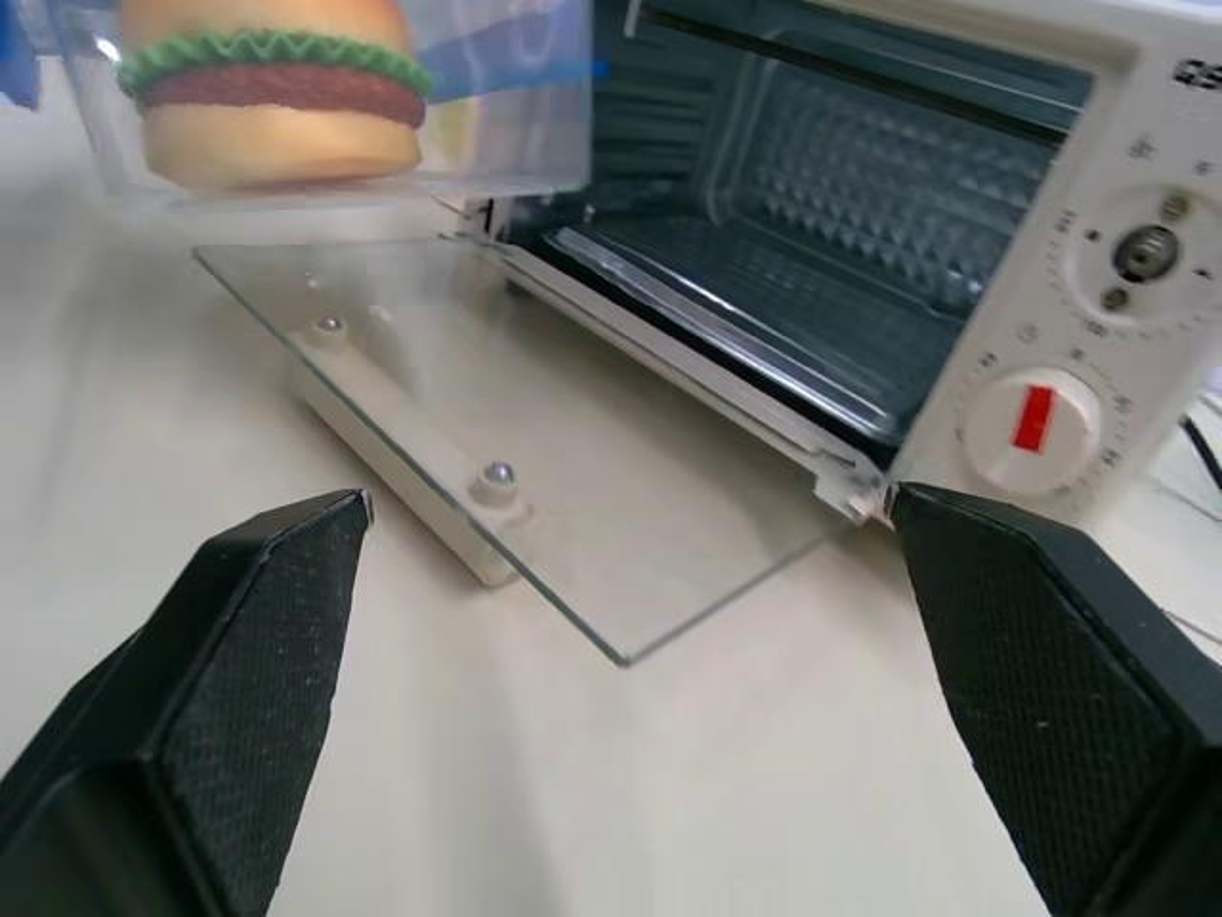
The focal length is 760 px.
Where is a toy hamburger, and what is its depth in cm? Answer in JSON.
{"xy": [256, 94], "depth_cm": 20.9}
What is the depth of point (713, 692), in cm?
22.8
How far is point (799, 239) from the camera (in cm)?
48.9
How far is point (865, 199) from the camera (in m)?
0.465
